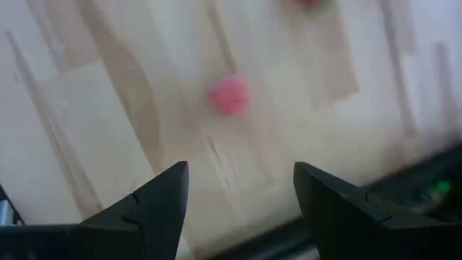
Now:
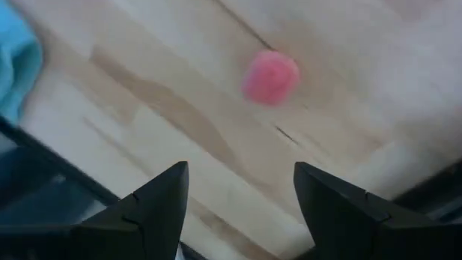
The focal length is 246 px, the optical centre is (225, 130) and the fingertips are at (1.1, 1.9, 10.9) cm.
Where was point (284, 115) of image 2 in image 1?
[224, 132]
